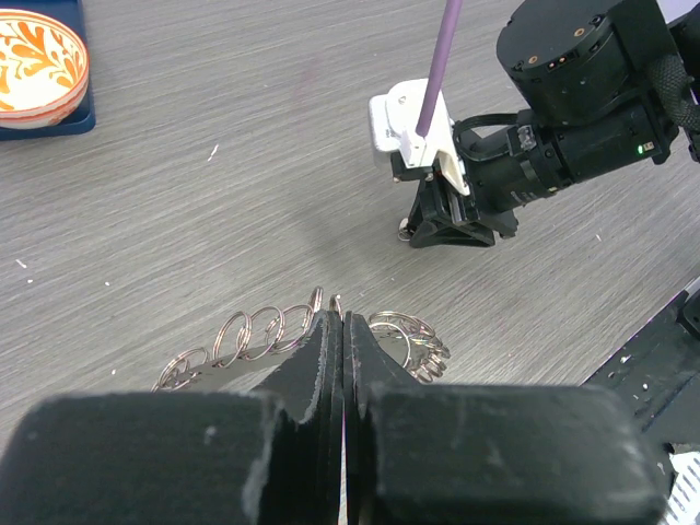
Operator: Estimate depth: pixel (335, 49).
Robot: I'd estimate 51.9 centimetres.
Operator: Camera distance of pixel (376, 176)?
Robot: About 44.4 centimetres.
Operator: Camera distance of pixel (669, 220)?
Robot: Roughly 50.6 centimetres.
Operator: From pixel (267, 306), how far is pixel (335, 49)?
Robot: Around 34.3 centimetres, point to point.
